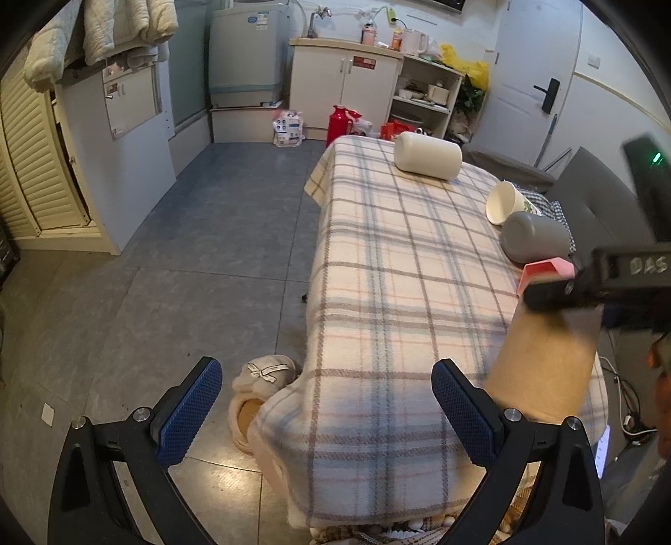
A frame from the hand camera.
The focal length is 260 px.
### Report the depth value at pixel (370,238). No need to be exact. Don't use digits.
Twenty-six centimetres

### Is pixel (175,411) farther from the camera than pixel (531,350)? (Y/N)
N

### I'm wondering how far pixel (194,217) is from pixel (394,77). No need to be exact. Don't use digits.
One hundred fifty-three centimetres

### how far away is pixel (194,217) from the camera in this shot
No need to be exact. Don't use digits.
One hundred two centimetres

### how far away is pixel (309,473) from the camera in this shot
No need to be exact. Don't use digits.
Thirteen centimetres

